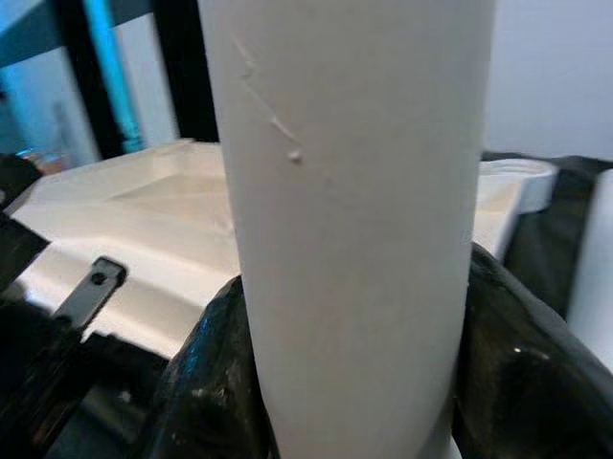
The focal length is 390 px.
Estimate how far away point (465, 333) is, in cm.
6.2
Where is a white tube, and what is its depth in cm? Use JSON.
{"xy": [330, 265], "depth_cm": 5.4}
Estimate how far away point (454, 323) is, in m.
0.060
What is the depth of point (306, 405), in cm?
6.0
